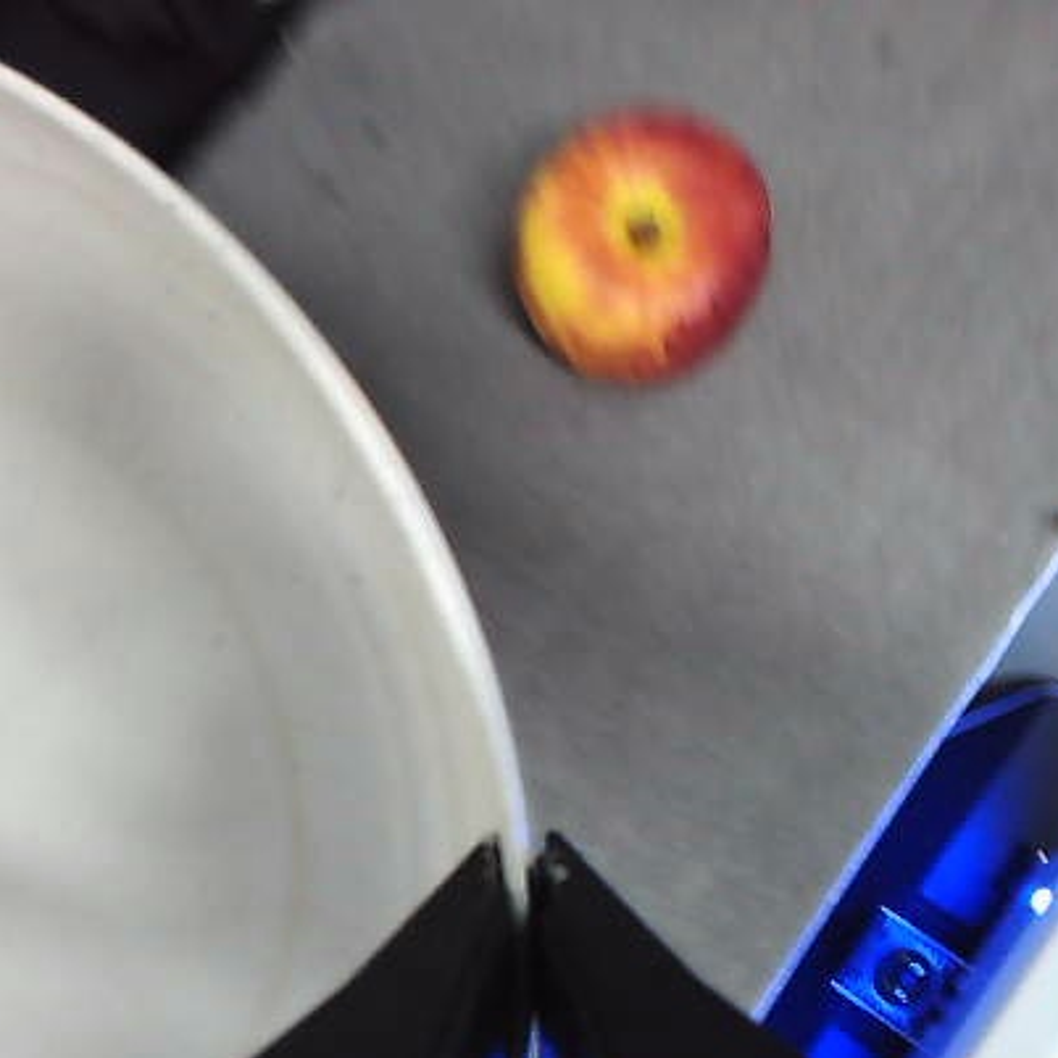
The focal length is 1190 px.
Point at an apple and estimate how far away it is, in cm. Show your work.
Location: (646, 211)
Edge pixels: (643, 109), (643, 380)
Apparent size = 380 - 109 = 271 px
Real size ≈ 7.3 cm
Distance = focal length · real size / apparent size = 1190 · 7.3 / 271 = 32.1 cm
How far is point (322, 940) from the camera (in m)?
0.164
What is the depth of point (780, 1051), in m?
0.085
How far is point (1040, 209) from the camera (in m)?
0.364
